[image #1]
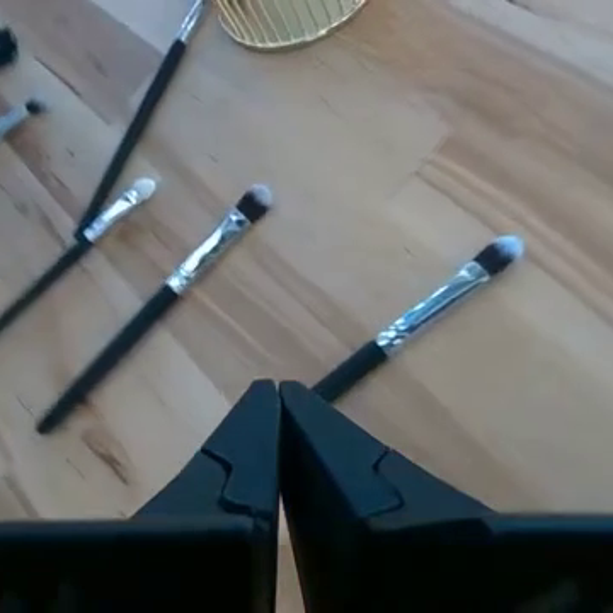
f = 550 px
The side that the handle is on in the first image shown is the left.
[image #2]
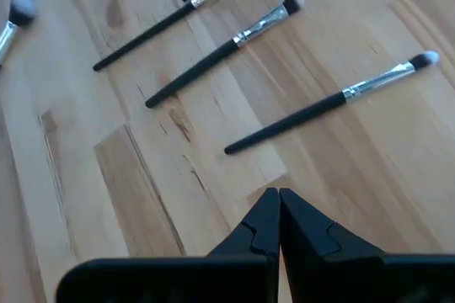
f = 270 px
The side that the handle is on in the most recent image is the right.
